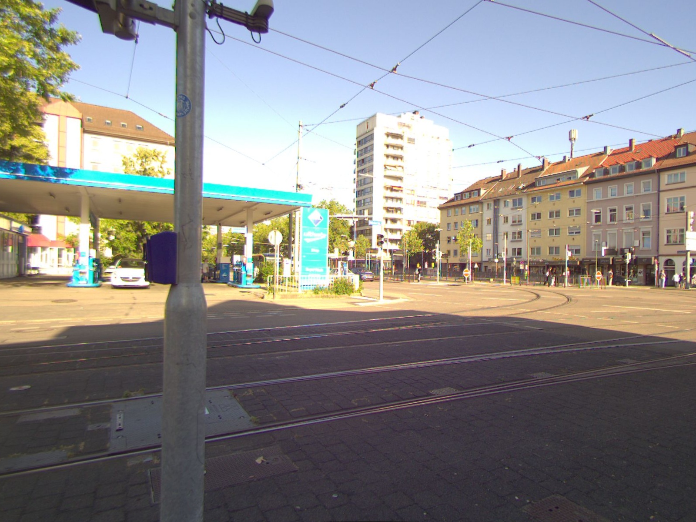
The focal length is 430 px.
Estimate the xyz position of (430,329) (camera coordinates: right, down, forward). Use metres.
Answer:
(1.78, 1.41, 9.10)

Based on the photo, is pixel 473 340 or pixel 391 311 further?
pixel 391 311

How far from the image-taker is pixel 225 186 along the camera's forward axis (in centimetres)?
2236

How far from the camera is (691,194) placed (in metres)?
49.2

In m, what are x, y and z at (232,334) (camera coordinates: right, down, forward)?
(-2.17, 1.34, 8.20)

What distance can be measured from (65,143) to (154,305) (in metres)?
46.6

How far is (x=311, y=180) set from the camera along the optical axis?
30656 millimetres

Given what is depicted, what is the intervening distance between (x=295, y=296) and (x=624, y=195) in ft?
185

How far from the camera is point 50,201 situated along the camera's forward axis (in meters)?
26.9

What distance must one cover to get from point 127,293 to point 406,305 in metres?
11.2

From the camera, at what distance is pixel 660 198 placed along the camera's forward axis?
52.3 metres

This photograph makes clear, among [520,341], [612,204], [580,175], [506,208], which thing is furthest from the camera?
[506,208]

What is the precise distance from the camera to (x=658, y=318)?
11.4 meters

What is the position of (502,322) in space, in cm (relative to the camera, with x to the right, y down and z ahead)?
(370, 142, 1003)

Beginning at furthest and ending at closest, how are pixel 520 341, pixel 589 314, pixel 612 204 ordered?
pixel 612 204 > pixel 589 314 > pixel 520 341

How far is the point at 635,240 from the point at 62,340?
210 ft

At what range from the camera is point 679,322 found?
34.5ft

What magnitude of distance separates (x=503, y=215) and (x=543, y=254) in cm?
1107

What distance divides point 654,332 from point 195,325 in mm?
9999

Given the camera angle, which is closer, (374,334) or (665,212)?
(374,334)

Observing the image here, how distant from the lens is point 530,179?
72.0 metres

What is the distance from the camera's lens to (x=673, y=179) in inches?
2007

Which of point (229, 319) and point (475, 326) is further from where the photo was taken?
point (229, 319)
